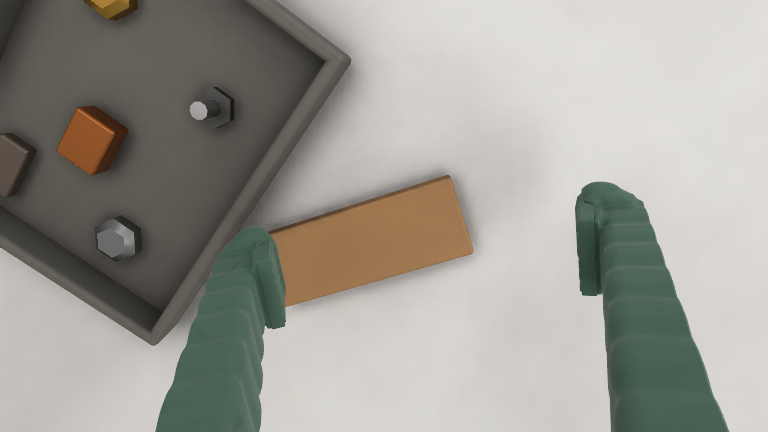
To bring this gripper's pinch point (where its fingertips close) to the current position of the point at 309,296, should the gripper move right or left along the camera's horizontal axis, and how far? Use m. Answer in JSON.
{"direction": "left", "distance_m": 0.067}

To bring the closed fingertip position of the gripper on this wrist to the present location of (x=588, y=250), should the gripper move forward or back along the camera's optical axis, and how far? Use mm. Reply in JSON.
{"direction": "back", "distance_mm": 48}

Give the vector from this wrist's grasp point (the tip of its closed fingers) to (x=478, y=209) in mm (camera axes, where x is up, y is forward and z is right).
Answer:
(18, 59, 39)

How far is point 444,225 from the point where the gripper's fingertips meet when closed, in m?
0.054

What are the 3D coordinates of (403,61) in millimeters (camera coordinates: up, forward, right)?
(88, 270, 11)

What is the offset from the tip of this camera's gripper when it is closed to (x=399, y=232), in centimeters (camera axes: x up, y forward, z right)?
(0.4, 5.5, -1.0)

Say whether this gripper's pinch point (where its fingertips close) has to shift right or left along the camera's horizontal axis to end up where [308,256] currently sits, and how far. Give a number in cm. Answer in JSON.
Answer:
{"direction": "left", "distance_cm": 6.6}

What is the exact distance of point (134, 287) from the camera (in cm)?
32.1

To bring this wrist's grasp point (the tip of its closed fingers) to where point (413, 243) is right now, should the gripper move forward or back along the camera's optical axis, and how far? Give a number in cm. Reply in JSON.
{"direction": "forward", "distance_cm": 5.6}

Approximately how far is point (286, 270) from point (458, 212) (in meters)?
0.114

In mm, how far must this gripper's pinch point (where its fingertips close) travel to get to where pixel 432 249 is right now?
57

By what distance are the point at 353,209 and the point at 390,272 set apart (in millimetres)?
46

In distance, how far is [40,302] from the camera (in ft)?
1.110

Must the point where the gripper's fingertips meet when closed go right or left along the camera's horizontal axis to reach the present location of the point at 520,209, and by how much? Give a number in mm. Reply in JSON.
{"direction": "right", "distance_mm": 64}

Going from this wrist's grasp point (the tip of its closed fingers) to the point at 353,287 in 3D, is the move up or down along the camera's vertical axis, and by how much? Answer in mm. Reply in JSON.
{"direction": "down", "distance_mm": 32}

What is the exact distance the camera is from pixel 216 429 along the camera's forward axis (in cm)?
10.1

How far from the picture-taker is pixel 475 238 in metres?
0.297

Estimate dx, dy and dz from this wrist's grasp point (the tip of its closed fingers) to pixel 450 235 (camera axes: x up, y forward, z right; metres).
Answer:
(0.002, 0.053, 0.021)

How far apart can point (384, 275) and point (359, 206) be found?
0.047 m

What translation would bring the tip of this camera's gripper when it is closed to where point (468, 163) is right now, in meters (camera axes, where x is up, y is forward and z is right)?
(0.045, 0.051, 0.031)
